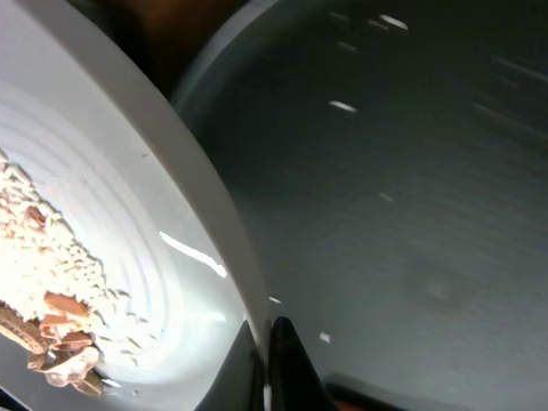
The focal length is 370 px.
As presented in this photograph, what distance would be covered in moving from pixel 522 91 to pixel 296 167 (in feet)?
0.37

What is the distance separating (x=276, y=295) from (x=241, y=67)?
0.14m

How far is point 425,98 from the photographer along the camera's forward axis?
0.18 meters

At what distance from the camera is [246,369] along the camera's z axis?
6.7 centimetres

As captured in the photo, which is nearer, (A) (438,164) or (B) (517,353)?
(A) (438,164)

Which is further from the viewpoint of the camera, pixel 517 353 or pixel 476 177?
pixel 517 353

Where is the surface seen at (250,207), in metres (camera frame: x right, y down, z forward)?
(-0.014, 0.001, 0.223)

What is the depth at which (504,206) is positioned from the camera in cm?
19.1

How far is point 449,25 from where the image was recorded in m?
0.16

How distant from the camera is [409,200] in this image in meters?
0.20

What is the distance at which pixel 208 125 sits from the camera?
207 mm

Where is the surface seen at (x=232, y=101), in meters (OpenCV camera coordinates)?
(-0.022, -0.056, 0.198)

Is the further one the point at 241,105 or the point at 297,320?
the point at 297,320

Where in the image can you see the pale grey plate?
[134,217]

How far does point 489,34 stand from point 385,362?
0.667ft

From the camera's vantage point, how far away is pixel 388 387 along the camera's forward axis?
0.853 feet

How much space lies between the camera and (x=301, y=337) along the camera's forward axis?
0.841ft

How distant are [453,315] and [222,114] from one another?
0.18 meters
